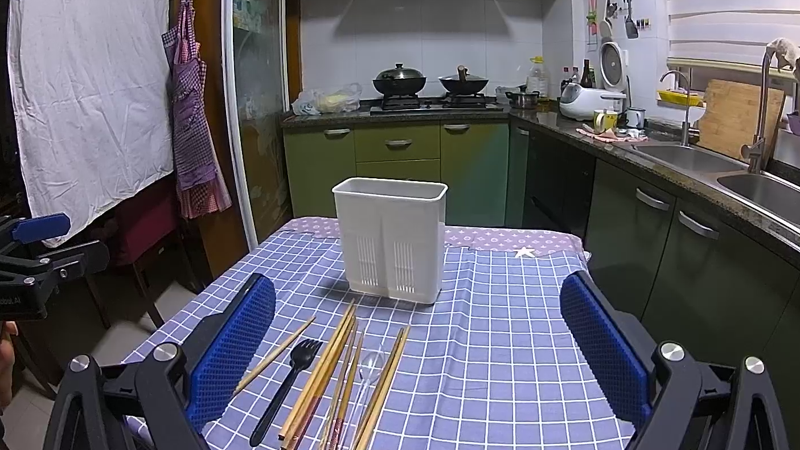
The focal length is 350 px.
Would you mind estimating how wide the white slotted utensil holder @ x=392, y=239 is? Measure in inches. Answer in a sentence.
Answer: The white slotted utensil holder @ x=392, y=239 is approximately 5.6 inches in width.
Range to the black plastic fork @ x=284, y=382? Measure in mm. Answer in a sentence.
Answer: The black plastic fork @ x=284, y=382 lies at roughly 319 millimetres from the camera.
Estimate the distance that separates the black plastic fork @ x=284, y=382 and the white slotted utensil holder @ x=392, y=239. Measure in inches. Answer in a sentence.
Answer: The distance of the black plastic fork @ x=284, y=382 from the white slotted utensil holder @ x=392, y=239 is about 8.8 inches.
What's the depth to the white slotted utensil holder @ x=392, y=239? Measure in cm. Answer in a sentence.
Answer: The estimated depth of the white slotted utensil holder @ x=392, y=239 from the camera is 44.4 centimetres.
